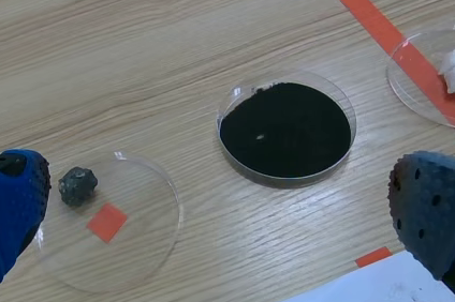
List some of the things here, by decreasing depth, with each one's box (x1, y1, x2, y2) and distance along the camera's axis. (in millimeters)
- clear petri dish: [216, 69, 356, 187]; 300 mm
- black powder: [220, 82, 351, 178]; 277 mm
- orange tape: [87, 203, 128, 243]; 262 mm
- clear petri dish: [36, 152, 182, 293]; 260 mm
- dark gray rock: [58, 167, 98, 207]; 255 mm
- orange tape: [355, 246, 392, 268]; 231 mm

